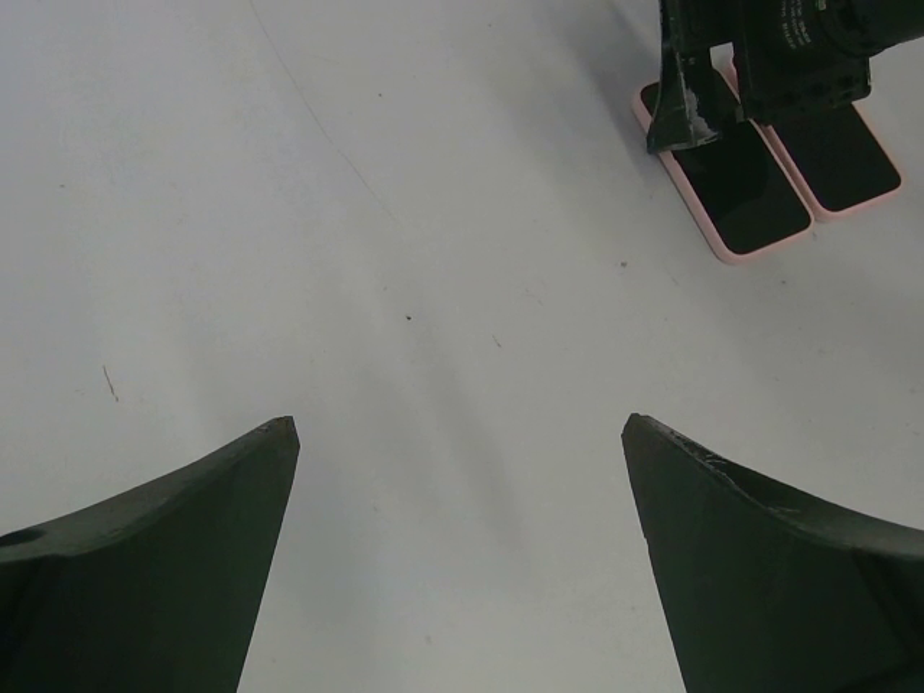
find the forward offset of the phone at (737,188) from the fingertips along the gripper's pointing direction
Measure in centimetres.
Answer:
about 26.5 centimetres
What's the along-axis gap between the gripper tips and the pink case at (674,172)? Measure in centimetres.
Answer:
about 27.6 centimetres
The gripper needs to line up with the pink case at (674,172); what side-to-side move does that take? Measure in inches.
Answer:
right by 6.0 inches
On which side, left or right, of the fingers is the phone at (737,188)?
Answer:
right
